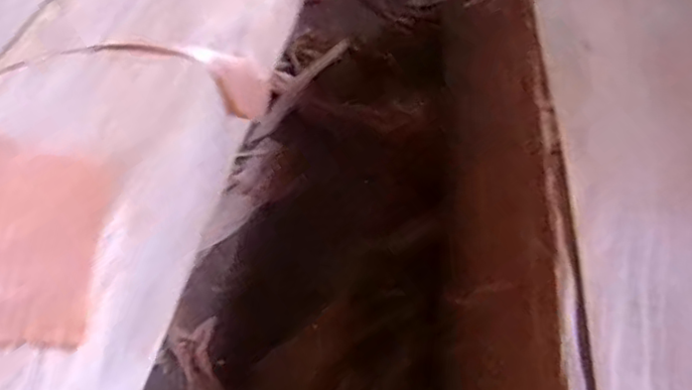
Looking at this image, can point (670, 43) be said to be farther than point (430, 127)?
No

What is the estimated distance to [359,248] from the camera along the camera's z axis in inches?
64.72

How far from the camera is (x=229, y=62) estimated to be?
1041 millimetres

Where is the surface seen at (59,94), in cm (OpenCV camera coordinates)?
(-39.4, -13.8, 84.4)

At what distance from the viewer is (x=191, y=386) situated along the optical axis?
1.417 meters

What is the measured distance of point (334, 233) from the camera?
5.587 feet

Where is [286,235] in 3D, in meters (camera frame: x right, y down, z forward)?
(-0.164, 0.109, 1.743)

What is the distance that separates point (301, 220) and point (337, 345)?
398mm

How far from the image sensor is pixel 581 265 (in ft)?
2.721

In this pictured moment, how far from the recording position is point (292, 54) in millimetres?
2171

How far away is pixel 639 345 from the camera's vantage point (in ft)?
2.542

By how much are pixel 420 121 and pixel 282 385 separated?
2.572 ft

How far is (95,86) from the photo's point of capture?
87.5 centimetres

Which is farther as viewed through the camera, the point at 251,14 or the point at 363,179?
the point at 363,179

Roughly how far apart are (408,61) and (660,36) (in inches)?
50.37

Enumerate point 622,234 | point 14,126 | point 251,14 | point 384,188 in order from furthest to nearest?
point 384,188 > point 251,14 > point 622,234 > point 14,126

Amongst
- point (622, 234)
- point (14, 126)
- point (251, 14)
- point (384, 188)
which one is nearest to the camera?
point (14, 126)

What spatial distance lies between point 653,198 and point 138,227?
0.672 m

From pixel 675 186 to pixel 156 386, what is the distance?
106.8 centimetres

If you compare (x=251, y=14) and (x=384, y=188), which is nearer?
(x=251, y=14)

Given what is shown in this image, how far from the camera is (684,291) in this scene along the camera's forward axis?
824 millimetres

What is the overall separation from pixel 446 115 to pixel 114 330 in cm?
118.7

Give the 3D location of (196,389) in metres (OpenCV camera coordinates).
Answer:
(-0.334, 0.432, 1.417)
